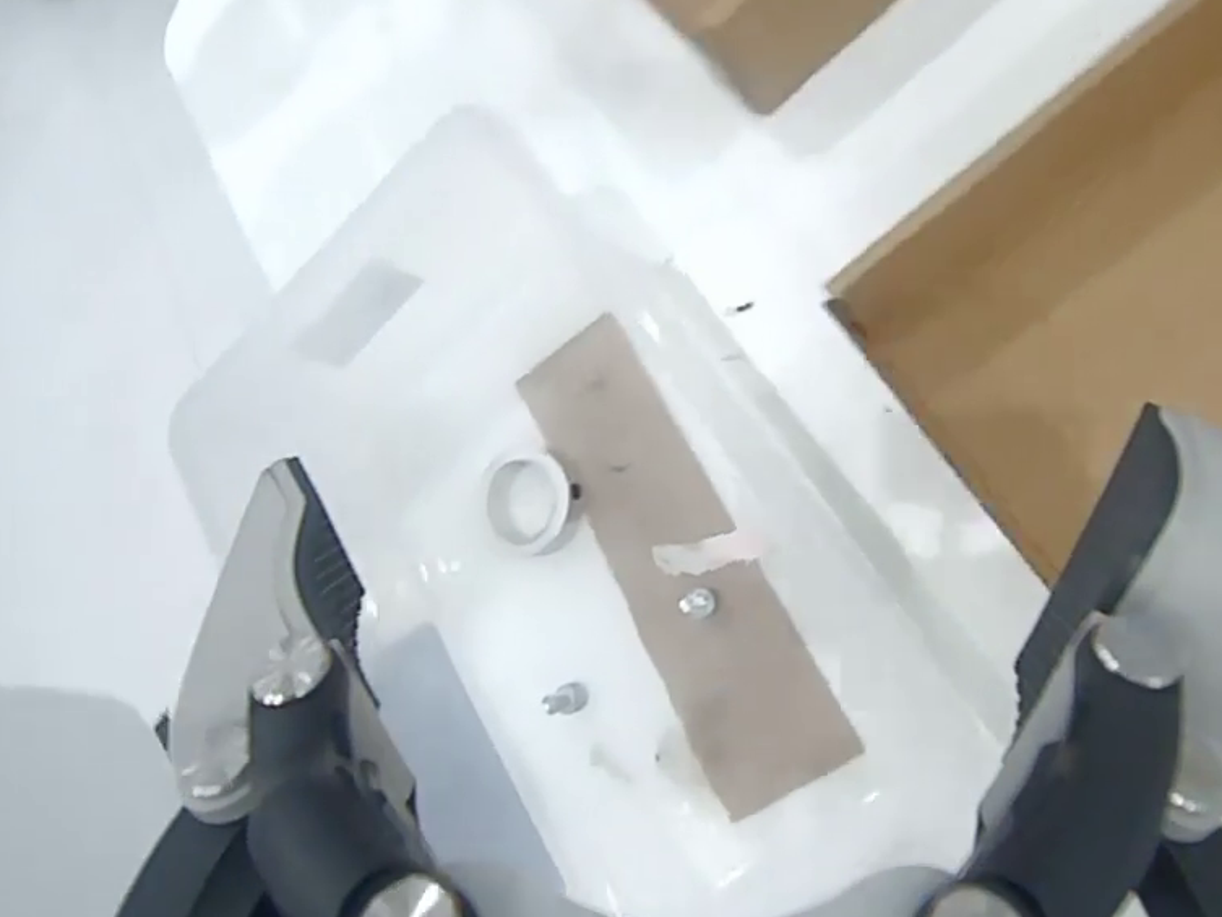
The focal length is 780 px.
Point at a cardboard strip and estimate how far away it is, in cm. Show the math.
Pixel: (758, 680)
Opposite edges: (550, 356), (799, 788)
Apparent span = √((799 - 550)² + (788 - 356)²) = 499 px
Actual span ≈ 21.3 cm
Distance = focal length × actual span / apparent span = 780 × 21.3 / 499 = 33.3 cm
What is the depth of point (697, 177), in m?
0.357
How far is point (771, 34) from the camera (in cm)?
30.8
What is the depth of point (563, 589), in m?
0.346
